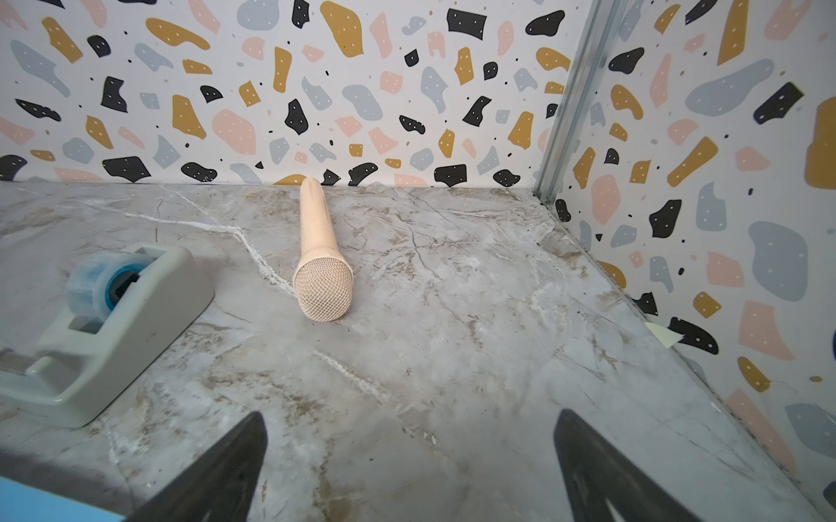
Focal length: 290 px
Query: Which way must you shift to be aligned with the beige microphone seen at (319, 252): left or right?
Result: Left.
Query: Given the gripper's current pointing direction, how far ahead of the fingertips is the grey tape dispenser seen at (103, 334)? Round it.
Result: 9 centimetres.
Query: What is the remaining forward travel for the fingers to reach the beige microphone seen at (319, 252)? Round it.
Result: 16 centimetres.
